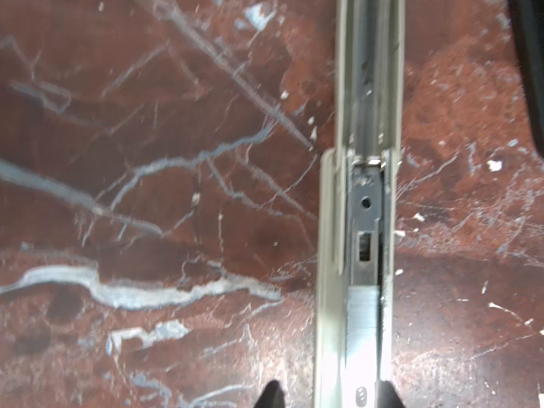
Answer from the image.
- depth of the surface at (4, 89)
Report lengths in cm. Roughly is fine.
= 16
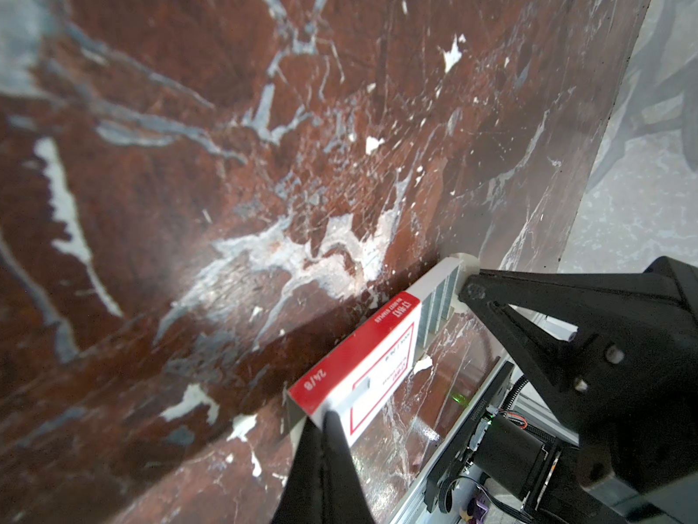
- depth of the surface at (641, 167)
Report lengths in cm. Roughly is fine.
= 44
